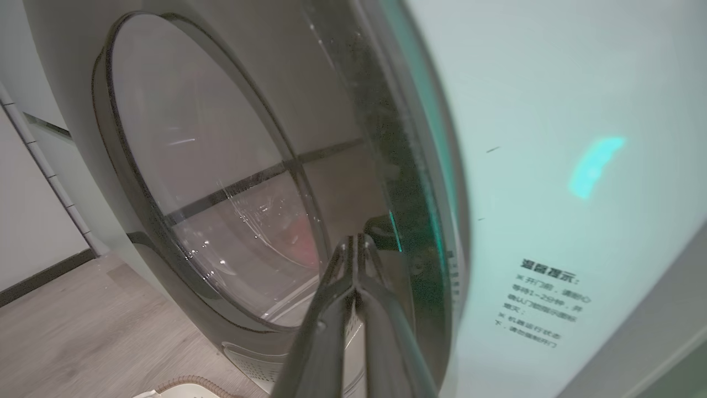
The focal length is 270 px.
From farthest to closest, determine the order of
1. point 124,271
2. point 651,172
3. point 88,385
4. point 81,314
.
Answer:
point 124,271 > point 81,314 > point 88,385 > point 651,172

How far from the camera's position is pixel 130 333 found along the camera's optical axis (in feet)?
2.253

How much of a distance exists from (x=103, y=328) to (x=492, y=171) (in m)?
1.004

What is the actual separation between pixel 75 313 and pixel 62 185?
38.6 cm

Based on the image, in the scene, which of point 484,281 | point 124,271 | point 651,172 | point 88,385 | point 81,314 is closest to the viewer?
point 651,172

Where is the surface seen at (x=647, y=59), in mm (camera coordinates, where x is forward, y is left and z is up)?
(69, -82, 39)

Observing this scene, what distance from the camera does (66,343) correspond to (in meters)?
0.655

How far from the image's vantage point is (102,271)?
87.5cm

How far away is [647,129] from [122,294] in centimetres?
111.0

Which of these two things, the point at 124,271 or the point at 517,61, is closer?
the point at 517,61

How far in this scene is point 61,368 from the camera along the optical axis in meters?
0.599

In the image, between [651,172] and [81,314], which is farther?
[81,314]

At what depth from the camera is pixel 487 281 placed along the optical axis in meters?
0.126

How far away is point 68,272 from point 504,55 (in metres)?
1.314

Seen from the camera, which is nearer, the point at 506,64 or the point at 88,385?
the point at 506,64

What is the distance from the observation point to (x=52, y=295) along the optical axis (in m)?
0.786

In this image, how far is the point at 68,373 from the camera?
23.18 inches

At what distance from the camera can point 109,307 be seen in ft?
2.480

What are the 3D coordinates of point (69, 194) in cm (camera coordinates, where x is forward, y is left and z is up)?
(79.5, 87.3, 1.6)

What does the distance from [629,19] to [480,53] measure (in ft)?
0.129

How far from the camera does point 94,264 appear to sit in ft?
2.959

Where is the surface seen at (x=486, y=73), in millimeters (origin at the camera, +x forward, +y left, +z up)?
(89, -45, 42)
